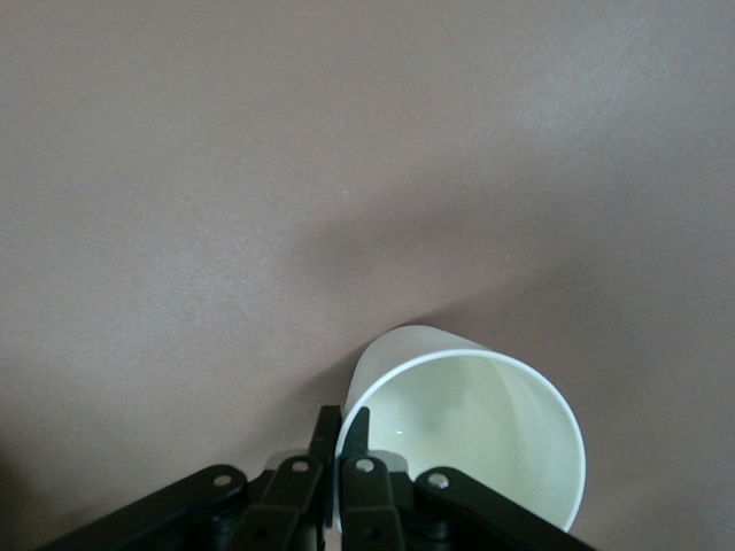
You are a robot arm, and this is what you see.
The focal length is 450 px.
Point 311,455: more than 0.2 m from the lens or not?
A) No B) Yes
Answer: A
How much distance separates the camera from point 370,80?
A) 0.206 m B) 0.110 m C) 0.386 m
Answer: A
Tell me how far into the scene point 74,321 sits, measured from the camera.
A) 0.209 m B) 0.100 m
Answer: A
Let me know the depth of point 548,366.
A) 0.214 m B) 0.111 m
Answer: A
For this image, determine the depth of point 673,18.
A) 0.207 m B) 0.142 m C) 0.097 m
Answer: A
